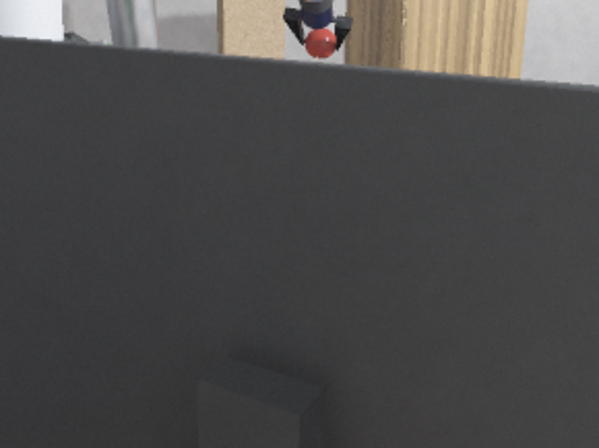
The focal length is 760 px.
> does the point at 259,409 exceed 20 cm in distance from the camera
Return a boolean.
true
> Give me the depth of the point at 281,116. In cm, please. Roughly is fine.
roughly 33 cm
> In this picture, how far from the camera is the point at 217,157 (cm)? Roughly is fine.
roughly 35 cm
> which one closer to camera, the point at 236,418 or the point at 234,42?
the point at 236,418
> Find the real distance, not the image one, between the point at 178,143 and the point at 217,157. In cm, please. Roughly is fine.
roughly 2 cm
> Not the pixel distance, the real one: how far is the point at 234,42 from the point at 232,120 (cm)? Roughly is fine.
roughly 196 cm
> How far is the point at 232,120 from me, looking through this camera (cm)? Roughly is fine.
roughly 34 cm
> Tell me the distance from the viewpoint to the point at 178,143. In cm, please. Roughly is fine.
roughly 36 cm
